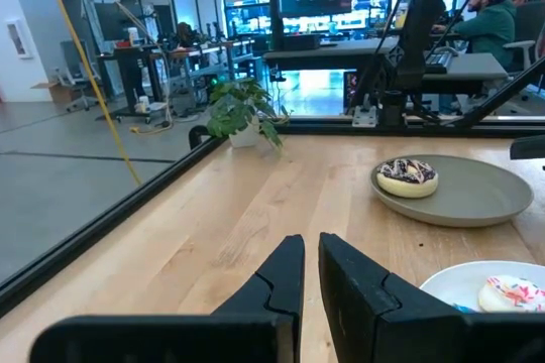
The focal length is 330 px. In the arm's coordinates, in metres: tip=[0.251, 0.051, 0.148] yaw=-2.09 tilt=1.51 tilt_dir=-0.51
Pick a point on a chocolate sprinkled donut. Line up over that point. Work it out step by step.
Chocolate sprinkled donut: pixel (407, 176)
Going straight down, the gripper lands: below the image
Gap right in the image ≈ 0.153 m
Gap up in the image ≈ 0.309 m
Image right, in the arm's axes = (cos(yaw), sin(yaw)) = (cos(-2.09), sin(-2.09)) = (-0.496, -0.868)
Image up, in the arm's axes = (-sin(yaw), cos(yaw)) = (0.868, -0.496)
Move = gap right * image right + gap up * image up = 0.153 * (-0.496, -0.868) + 0.309 * (0.868, -0.496) = (0.192, -0.286) m
Target = tip + move = (0.251, 0.051) + (0.192, -0.286) = (0.443, -0.235) m
Distance to move = sqrt(0.192^2 + (-0.286)^2) = 0.344 m
Lined up before the move (within 0.02 m)? 0.344 >= 0.02, so no
